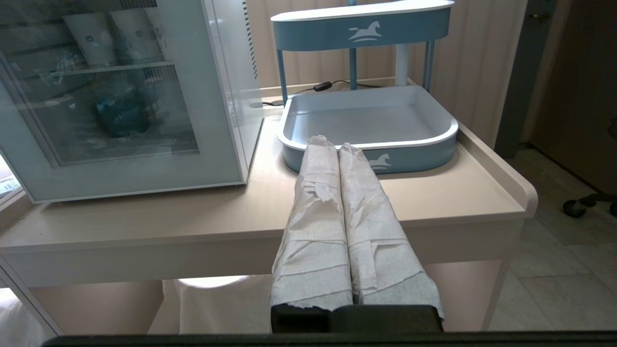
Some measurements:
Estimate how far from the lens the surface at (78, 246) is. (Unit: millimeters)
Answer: 477 millimeters
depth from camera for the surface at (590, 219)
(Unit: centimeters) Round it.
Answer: 155 centimeters
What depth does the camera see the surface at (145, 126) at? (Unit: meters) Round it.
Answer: 0.49 meters
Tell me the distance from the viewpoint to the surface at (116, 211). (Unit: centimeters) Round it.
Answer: 53 centimeters
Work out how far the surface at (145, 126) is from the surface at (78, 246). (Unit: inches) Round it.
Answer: 8 inches
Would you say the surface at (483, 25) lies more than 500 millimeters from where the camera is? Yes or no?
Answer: yes
